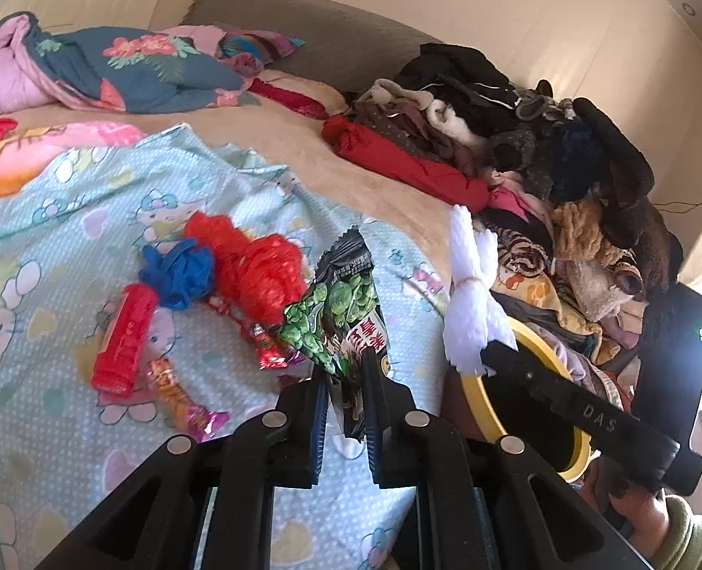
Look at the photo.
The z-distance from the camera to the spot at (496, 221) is 35.8 in.
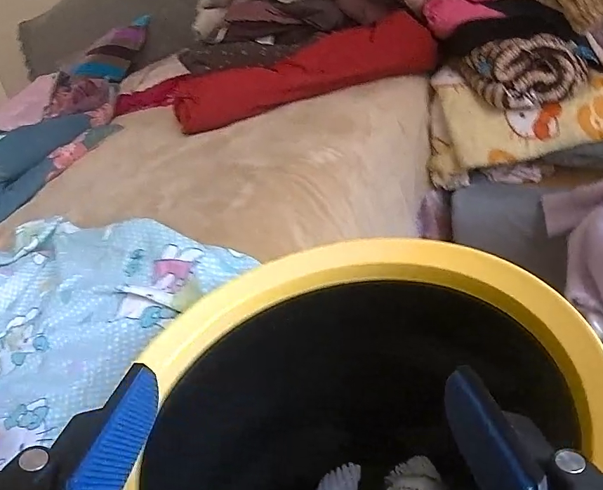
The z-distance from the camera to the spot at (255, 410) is 11.8 in.
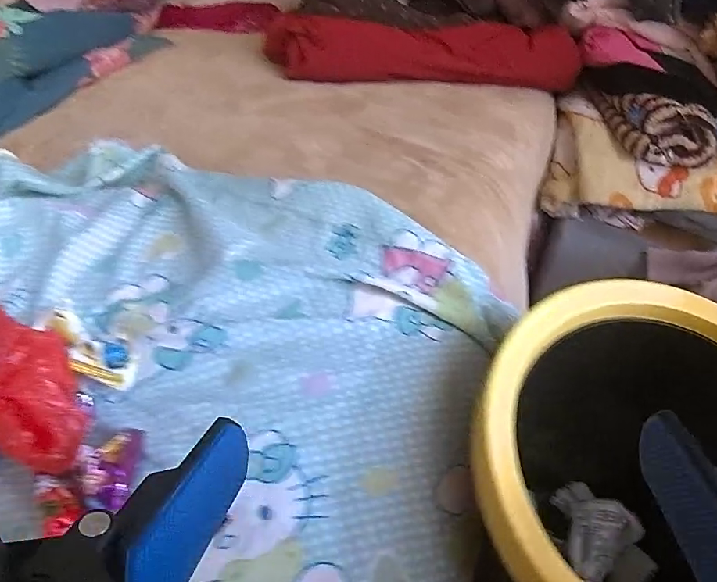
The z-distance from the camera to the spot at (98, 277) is 13.1 in.
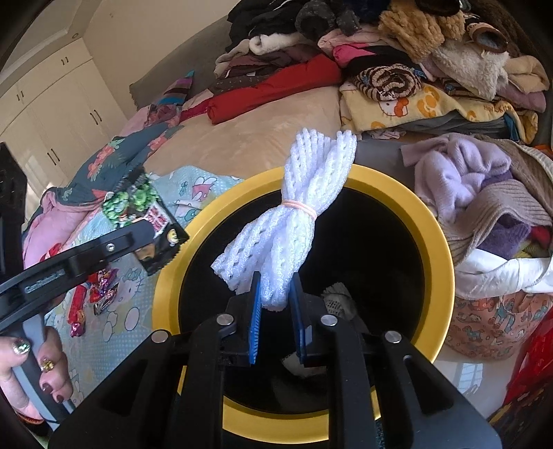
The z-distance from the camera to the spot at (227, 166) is 15.6 in.
